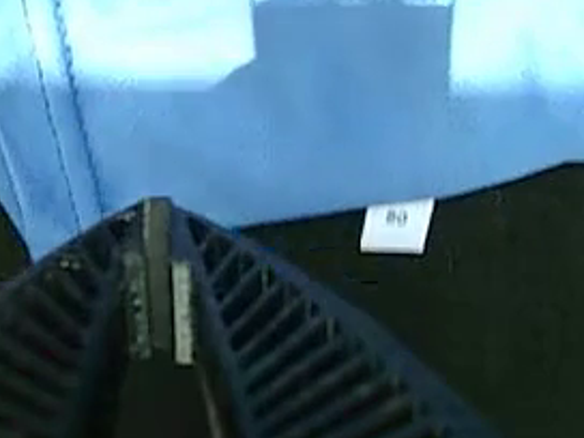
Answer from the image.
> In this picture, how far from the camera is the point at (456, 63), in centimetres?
18.6 centimetres
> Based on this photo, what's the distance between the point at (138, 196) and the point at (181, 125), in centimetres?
1.8 centimetres
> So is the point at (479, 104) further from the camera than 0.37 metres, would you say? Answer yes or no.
no
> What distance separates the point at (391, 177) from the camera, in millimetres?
199 millimetres
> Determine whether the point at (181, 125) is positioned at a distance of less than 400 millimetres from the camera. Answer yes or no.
yes
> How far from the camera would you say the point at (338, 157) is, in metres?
0.196 metres
